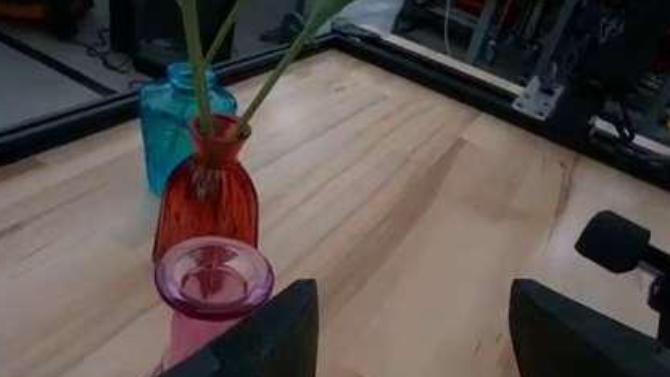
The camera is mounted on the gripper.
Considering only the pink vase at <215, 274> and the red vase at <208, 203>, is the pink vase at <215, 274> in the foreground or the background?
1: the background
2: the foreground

2

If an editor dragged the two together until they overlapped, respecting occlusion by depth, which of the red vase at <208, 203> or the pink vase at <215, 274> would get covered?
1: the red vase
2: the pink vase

1

